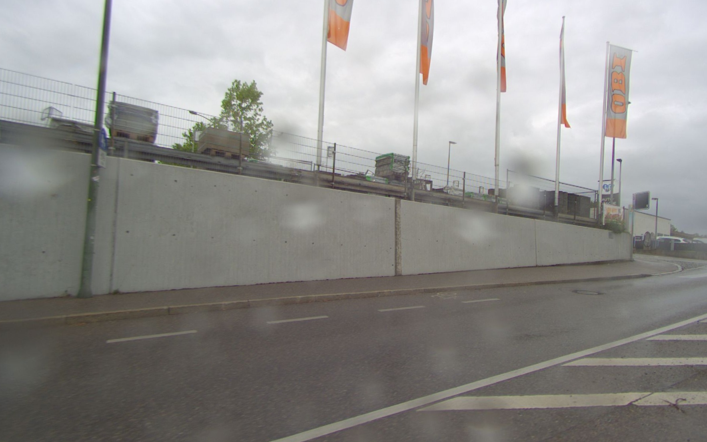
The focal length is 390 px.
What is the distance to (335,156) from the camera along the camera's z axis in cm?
1057

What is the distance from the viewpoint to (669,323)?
6.11 metres

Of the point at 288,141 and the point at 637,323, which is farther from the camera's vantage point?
the point at 288,141

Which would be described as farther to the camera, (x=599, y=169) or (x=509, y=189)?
(x=599, y=169)

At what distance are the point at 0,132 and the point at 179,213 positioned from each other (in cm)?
339

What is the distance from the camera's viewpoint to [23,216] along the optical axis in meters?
6.85

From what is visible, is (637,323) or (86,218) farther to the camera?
(86,218)

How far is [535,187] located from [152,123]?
14339mm

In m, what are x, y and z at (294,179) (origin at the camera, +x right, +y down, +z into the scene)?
(-1.43, -0.96, 9.71)

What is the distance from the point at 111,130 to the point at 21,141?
1622mm

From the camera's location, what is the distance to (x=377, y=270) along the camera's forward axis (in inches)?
426

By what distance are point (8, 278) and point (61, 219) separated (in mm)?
1178

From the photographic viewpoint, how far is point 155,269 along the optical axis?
7.87 meters

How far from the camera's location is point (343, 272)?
10.2 metres

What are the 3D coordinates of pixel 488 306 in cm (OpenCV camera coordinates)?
(469, 286, 1348)

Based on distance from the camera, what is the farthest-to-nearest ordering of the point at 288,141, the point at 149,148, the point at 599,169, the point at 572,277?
the point at 599,169, the point at 572,277, the point at 288,141, the point at 149,148

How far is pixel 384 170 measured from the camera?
12275mm

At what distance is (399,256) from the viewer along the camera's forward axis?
37.1ft

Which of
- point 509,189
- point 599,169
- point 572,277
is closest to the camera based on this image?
point 572,277

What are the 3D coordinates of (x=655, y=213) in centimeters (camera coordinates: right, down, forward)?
(5537, -138, 7108)

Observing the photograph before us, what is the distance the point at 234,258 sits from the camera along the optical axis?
873cm

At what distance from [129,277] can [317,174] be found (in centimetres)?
504

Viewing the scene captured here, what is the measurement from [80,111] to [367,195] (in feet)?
21.6
